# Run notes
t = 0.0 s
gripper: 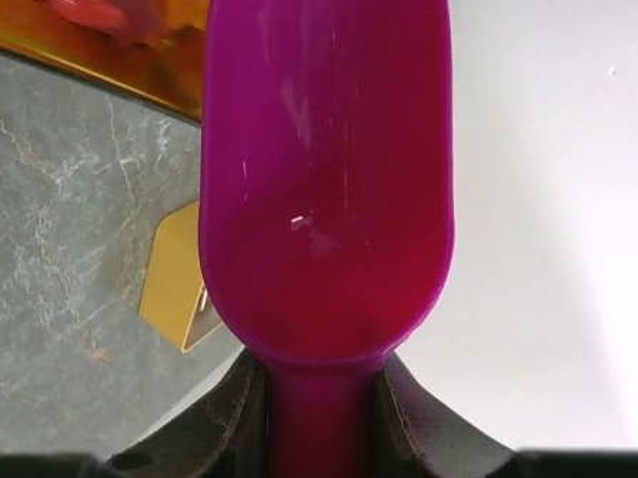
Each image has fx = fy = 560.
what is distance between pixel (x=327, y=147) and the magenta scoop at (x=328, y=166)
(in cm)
Straight line: 0.4 cm.
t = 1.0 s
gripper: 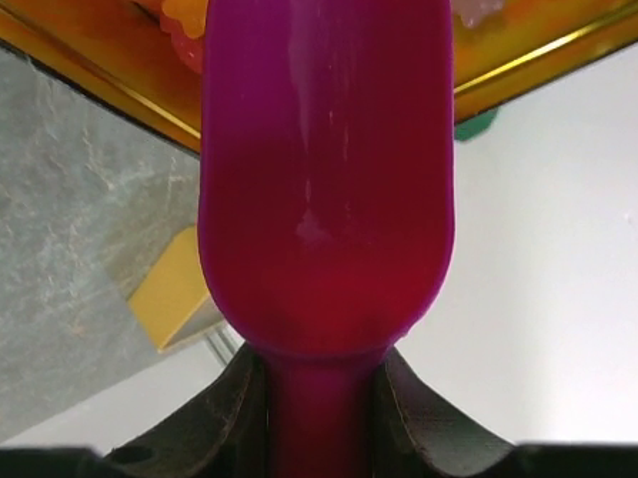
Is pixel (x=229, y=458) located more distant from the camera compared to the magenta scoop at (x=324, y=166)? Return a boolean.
False
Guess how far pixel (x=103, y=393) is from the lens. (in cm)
Somewhere near 73.1 cm.
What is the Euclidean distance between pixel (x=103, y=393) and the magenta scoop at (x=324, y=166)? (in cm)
Looks like 72.1 cm.
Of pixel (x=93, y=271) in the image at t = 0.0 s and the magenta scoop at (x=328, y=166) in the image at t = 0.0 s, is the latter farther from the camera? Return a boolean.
False
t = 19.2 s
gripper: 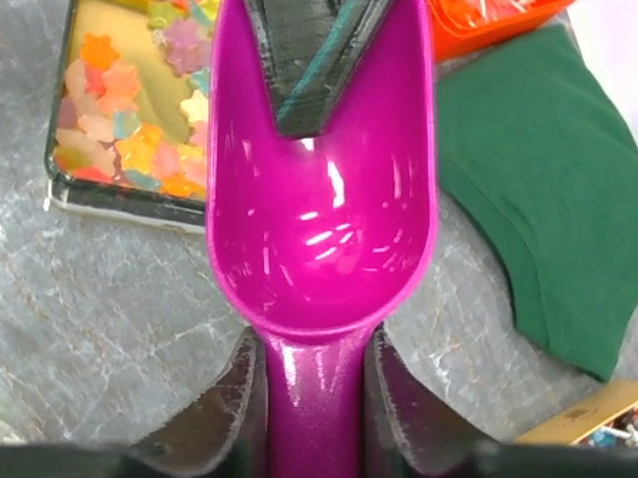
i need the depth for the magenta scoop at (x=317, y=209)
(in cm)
Maybe 16.3 cm.
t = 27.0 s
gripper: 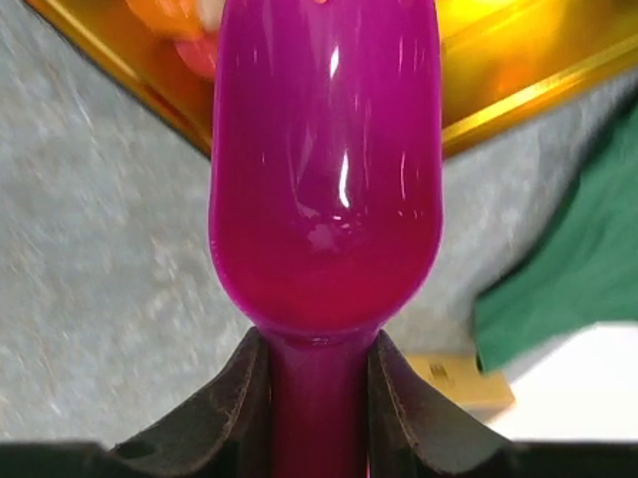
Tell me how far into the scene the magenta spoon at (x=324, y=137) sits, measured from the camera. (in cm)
I'd estimate 11.3 cm.
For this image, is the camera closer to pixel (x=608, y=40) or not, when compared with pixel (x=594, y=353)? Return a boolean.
True
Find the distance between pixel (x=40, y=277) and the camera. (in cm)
25.5 cm.
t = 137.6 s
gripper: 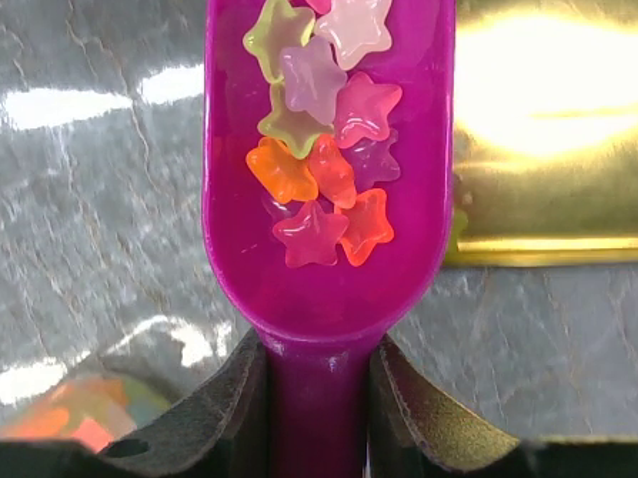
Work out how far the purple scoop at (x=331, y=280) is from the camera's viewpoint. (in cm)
11.7 cm.
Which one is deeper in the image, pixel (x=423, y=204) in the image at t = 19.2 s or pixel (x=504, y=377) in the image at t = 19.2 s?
Looks like pixel (x=504, y=377) in the image at t = 19.2 s.
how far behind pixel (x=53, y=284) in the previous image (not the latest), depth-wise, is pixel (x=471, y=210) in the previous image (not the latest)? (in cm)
It's 6.9 cm deeper.
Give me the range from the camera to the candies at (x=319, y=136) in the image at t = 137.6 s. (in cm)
Somewhere near 11.7 cm.
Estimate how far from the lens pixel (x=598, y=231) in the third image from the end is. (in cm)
49.5 cm, roughly.
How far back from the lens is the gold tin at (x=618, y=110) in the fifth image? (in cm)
Approximately 23.8 cm.
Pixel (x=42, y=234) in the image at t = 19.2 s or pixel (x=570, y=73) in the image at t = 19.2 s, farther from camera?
The farther one is pixel (x=570, y=73) in the image at t = 19.2 s.
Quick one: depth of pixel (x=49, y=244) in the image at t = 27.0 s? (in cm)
I'd say 24.2 cm.
